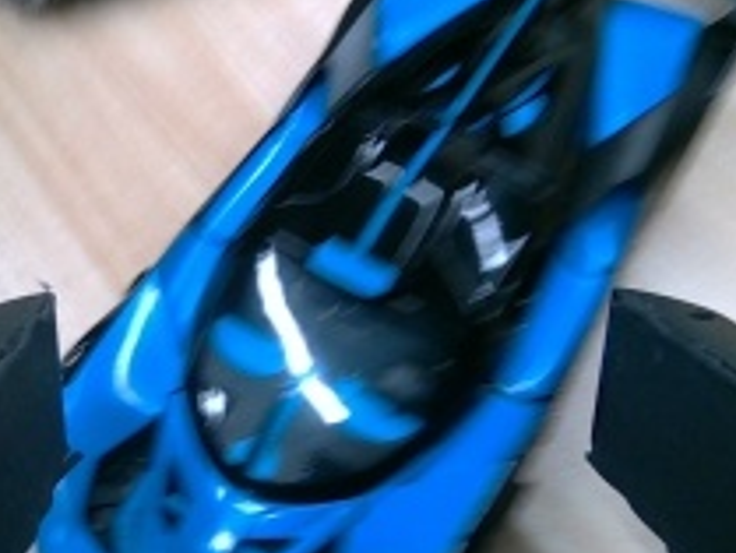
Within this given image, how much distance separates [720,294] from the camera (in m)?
0.148

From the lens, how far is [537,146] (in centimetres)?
13.1

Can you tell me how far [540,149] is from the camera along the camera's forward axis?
131 millimetres

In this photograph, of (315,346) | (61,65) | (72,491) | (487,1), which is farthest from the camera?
(61,65)

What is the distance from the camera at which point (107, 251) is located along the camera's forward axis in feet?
0.492

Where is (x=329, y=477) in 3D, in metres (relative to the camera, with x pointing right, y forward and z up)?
(-0.006, 0.112, -0.029)

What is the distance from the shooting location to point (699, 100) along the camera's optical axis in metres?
0.135

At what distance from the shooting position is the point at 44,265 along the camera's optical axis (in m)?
0.148

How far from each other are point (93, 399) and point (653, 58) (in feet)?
0.348

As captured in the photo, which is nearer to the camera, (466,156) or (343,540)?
(343,540)

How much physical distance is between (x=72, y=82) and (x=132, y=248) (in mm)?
50

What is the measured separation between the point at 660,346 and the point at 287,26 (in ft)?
0.412

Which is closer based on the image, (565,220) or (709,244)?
(565,220)

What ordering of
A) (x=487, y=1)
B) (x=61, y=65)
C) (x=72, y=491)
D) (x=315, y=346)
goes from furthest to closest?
1. (x=61, y=65)
2. (x=487, y=1)
3. (x=315, y=346)
4. (x=72, y=491)

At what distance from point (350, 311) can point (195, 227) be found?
3.2cm

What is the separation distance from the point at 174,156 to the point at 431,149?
60 mm

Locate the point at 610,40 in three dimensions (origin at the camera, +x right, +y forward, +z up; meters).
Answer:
(0.041, 0.137, 0.040)

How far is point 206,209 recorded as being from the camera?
134 millimetres

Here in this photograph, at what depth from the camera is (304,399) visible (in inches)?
4.56

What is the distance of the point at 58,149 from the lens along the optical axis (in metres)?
0.163

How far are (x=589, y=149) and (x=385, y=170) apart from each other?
33 mm

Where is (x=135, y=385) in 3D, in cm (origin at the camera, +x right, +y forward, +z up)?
(-3.5, 11.0, -1.6)

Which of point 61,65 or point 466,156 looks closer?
point 466,156
